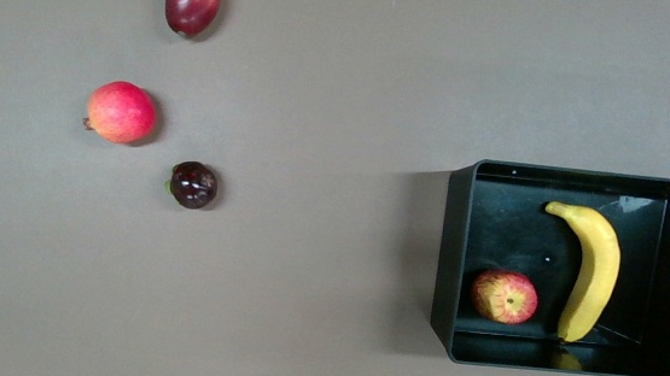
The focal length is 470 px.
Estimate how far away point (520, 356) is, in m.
0.585
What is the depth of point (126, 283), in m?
0.648
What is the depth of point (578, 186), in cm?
63.0
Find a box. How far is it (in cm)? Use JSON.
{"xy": [446, 260], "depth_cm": 61.1}
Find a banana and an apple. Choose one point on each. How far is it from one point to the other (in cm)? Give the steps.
Banana: at (595, 268), depth: about 60.8 cm
Apple: at (505, 297), depth: about 58.2 cm
Offset across the image: about 13.6 cm
Depth offset = 60.8 - 58.2 = 2.6 cm
Straight-line distance = sqrt(offset across the image^2 + depth offset^2) = sqrt(13.6^2 + 2.6^2) = 13.8 cm
